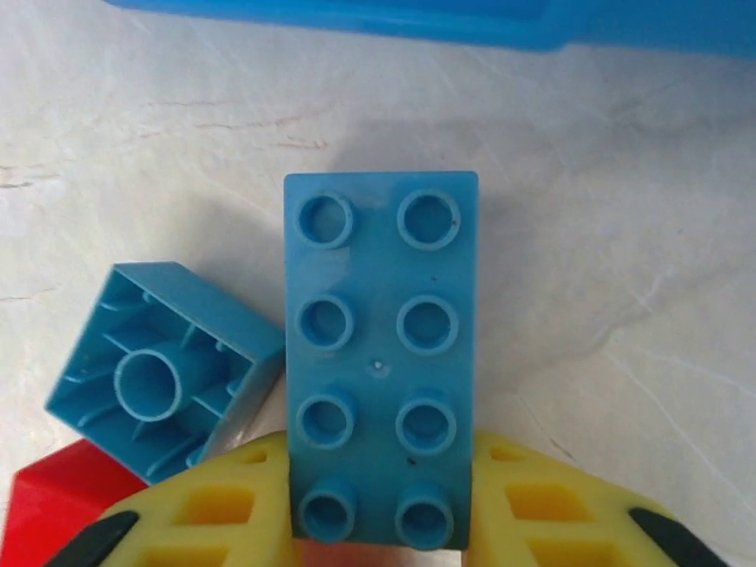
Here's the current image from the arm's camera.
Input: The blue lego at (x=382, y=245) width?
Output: 1.2 inches
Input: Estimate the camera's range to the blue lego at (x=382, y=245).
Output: 2.9 inches
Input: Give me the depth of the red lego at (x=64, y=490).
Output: 3.1 inches
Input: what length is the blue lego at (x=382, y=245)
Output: 2.4 inches
